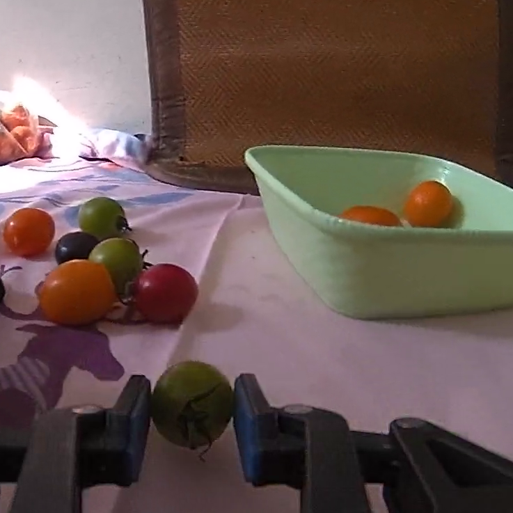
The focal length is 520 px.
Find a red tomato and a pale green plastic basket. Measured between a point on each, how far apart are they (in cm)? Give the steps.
Red tomato: pixel (164, 294), depth: about 23.3 cm
Pale green plastic basket: pixel (485, 262), depth: about 22.4 cm
Gap in the image plane: about 15.6 cm
Depth gap = 23.3 - 22.4 = 0.9 cm
Straight-line distance = sqrt(gap in the image plane^2 + depth gap^2) = sqrt(15.6^2 + 0.9^2) = 15.6 cm
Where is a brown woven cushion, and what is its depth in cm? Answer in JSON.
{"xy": [353, 8], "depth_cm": 43.1}
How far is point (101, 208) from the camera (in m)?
0.316
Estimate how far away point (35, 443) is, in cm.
8.4
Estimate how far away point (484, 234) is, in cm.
21.1
